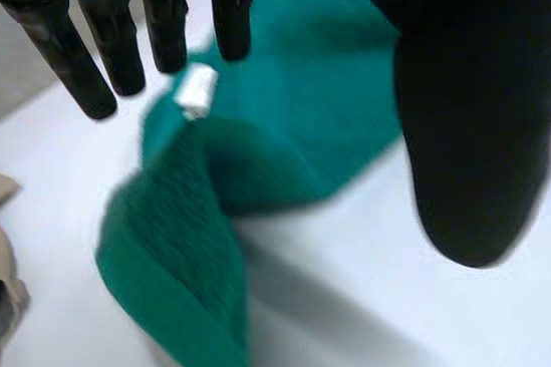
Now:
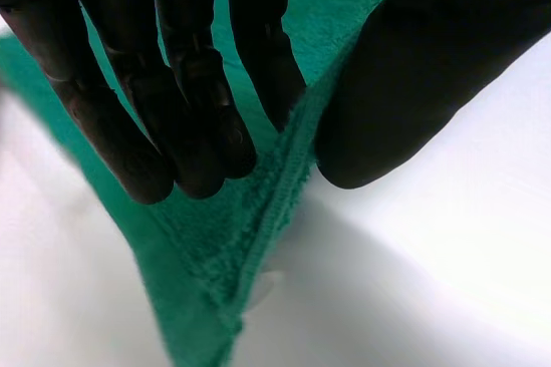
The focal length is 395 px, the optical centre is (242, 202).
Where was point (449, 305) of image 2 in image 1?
out of view
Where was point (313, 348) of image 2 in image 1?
out of view
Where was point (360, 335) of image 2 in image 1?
out of view
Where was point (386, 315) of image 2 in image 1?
out of view
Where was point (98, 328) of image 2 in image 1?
out of view
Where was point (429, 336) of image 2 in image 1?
out of view
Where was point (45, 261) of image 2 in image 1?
out of view
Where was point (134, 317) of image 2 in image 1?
out of view
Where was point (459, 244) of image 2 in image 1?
out of view
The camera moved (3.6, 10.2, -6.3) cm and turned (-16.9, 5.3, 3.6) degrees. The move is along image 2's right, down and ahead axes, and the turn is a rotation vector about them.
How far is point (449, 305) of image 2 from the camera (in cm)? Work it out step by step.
In image 1: out of view, so can't triangulate
Depth by eye ~ 19.8 cm
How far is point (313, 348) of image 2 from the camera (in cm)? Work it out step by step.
In image 1: out of view, so can't triangulate
Depth by eye ~ 20.1 cm
